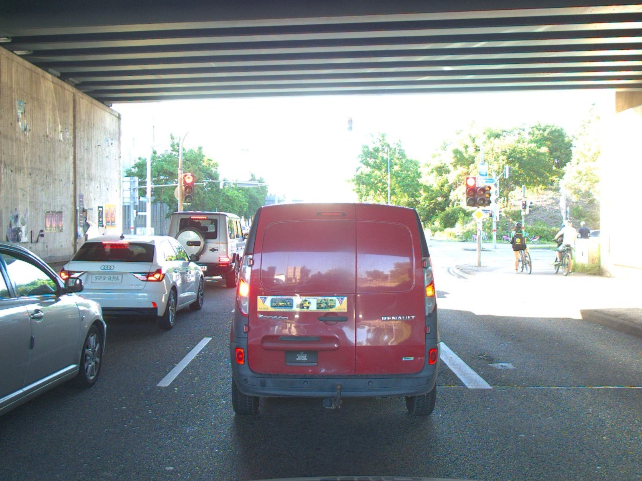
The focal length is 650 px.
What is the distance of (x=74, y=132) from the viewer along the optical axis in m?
16.6

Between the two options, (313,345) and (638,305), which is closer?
(313,345)

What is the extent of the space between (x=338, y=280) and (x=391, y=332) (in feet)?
1.86

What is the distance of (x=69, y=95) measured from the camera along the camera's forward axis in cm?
1611

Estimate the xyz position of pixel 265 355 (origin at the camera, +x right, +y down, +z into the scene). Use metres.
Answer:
(-0.44, 0.86, 5.08)

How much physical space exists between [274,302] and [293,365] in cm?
49

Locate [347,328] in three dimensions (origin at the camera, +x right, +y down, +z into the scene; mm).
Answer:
(207, 651, 5024)

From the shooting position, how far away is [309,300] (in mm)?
5078

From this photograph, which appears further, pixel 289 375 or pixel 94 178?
pixel 94 178

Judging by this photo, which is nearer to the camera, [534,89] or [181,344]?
[181,344]

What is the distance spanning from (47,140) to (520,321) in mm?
10899

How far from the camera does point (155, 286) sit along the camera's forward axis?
9847mm

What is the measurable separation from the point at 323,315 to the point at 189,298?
684 cm

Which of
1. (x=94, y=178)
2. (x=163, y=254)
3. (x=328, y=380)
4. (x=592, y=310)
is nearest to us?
(x=328, y=380)

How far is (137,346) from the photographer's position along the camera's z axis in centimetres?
872

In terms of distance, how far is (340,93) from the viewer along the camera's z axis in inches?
744

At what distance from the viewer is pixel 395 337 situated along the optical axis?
200 inches

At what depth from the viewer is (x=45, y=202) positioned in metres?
14.7

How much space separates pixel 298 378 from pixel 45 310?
2113mm

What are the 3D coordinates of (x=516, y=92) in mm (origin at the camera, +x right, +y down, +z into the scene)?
(5575, -4022, 18355)

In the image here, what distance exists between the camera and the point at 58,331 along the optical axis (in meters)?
5.49

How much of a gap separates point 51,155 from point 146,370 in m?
9.37

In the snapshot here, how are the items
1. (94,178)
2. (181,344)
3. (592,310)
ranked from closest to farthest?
(181,344), (592,310), (94,178)
